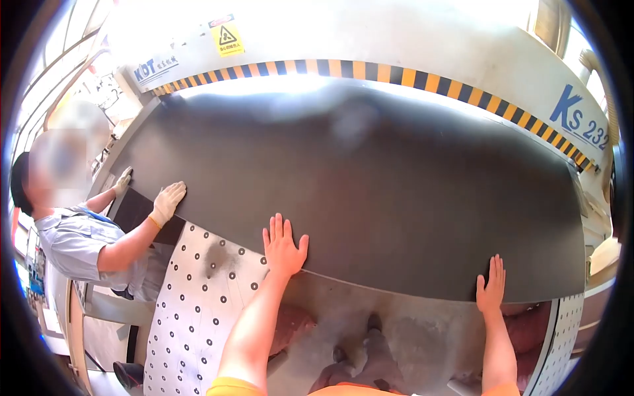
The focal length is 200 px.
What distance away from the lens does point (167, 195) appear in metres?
0.607

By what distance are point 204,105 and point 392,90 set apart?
3.338 ft

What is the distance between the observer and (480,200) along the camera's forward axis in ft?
2.082

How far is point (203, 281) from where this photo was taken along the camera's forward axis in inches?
19.73

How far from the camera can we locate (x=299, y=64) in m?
0.756

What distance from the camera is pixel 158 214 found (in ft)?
1.927

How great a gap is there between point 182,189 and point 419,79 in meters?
1.027

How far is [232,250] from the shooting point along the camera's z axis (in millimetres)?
542

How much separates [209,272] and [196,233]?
0.151 meters

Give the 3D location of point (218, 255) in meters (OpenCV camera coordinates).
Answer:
(-0.303, 0.191, 0.539)

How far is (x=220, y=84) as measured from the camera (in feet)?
3.158

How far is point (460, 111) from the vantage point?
2.099 ft

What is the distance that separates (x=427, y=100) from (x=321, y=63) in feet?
1.495

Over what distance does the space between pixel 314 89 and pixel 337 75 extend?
11.8 cm

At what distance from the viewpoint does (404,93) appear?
67.9 cm

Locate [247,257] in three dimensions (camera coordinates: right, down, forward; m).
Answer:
(-0.199, 0.186, 0.527)

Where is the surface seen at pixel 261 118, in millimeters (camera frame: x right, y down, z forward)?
(-238, -312, 793)

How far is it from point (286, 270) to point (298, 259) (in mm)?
41
